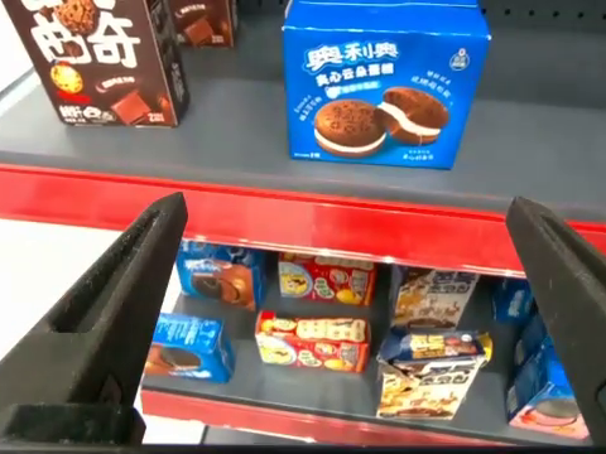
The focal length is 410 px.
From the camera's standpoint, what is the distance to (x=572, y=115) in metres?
0.316

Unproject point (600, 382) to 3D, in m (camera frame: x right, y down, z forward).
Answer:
(0.061, 0.032, 0.081)

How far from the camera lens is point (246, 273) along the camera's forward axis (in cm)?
62.3

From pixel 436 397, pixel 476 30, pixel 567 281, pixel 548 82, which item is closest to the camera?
pixel 567 281

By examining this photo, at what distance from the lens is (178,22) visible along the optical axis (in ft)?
1.316

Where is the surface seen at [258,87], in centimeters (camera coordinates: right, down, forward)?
(-3.8, -11.9, 35.4)

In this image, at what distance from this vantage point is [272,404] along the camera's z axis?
56.9 cm

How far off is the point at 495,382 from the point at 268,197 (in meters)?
0.494

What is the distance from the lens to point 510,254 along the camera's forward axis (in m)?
0.255

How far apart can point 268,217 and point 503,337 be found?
20.02 inches

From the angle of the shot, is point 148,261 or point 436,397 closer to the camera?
point 148,261

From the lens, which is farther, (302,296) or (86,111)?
(302,296)

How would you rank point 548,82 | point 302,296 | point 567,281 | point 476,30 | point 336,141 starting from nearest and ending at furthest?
point 567,281 → point 476,30 → point 336,141 → point 548,82 → point 302,296

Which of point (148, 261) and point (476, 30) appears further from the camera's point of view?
point (476, 30)

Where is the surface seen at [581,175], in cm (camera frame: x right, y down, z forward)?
(18.5, -3.4, 26.7)

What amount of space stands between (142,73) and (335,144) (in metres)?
0.142

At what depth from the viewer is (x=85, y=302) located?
0.282 feet

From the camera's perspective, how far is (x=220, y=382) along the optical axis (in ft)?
1.929

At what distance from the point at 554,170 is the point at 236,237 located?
218mm

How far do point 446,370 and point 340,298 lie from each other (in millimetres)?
234

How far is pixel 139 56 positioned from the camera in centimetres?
27.8

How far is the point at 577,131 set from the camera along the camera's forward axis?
0.301 meters

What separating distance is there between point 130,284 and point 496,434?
0.596 meters
